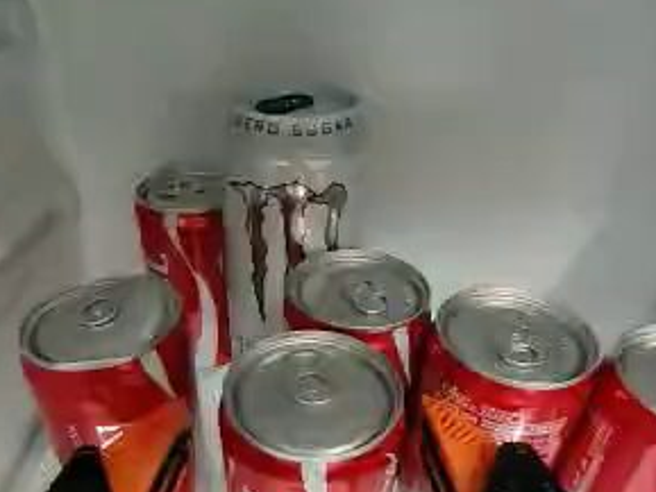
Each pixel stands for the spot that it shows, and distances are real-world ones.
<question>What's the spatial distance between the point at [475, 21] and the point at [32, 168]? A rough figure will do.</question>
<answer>9 inches</answer>
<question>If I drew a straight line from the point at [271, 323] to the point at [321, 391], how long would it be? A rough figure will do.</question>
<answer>4 inches</answer>
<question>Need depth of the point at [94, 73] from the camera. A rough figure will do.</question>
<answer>11 inches</answer>
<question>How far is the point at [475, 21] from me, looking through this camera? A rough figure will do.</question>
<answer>11 inches</answer>
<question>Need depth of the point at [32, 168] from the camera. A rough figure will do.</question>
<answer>11 inches</answer>
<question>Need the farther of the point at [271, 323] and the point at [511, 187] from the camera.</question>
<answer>the point at [511, 187]</answer>
